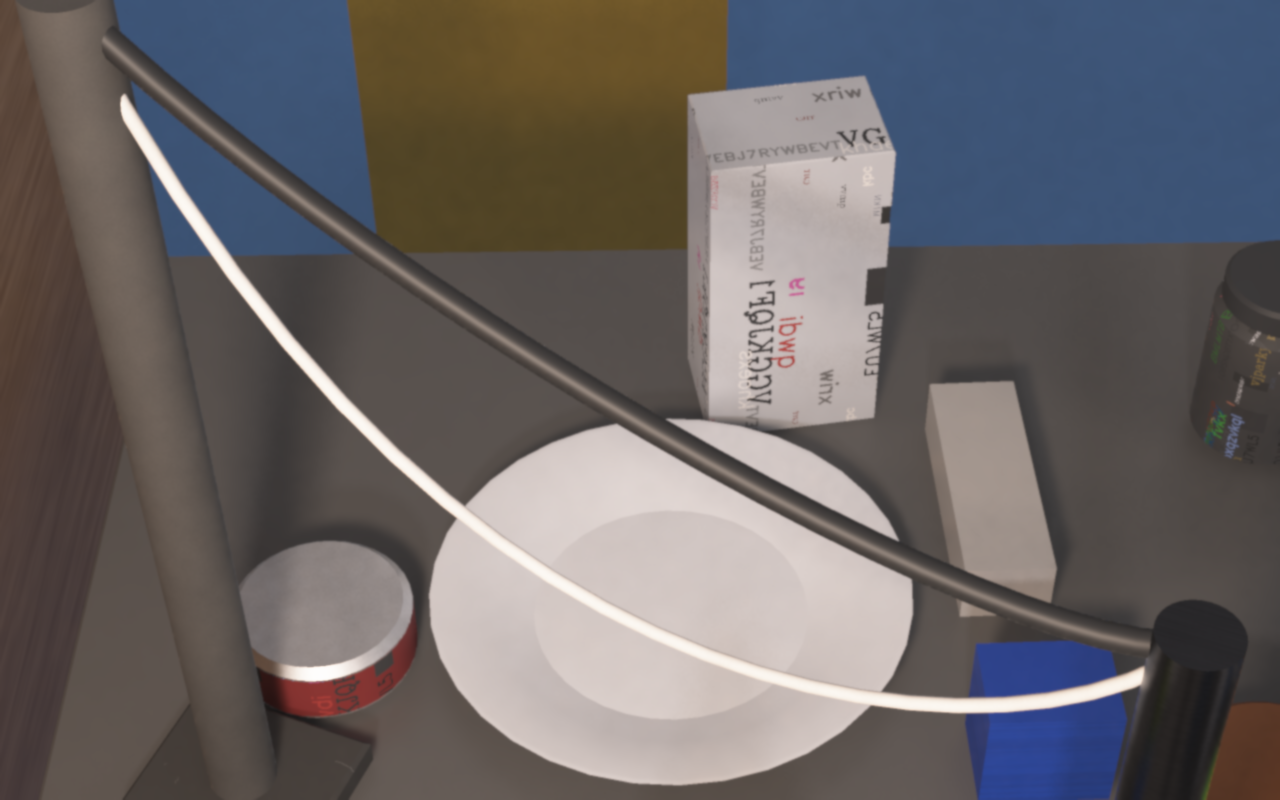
The box at (787, 252) is how far from the camera, in millimetres? A rough figure will do.
1065
Tell me how far into the scene the plate at (676, 582) sits, measured from the camera. Report lengths in millimetres. A rough figure will do.
1069
Report the depth value at the can at (329, 627). Report lengths in millimetres. A rough figure will do.
1011
